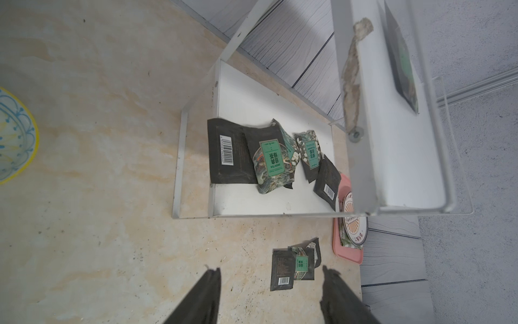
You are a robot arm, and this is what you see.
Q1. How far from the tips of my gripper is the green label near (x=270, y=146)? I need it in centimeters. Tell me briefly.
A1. Estimated at 19.3 centimetres.

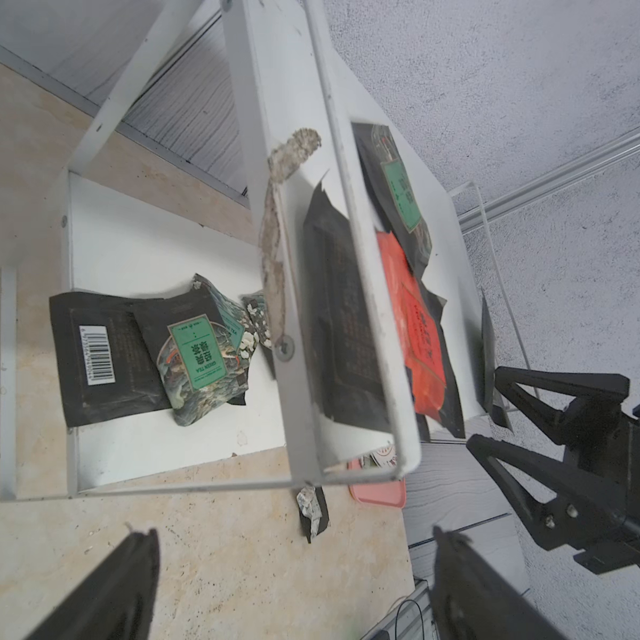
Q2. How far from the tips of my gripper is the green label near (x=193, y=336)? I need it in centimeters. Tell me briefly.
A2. Estimated at 19.7 centimetres.

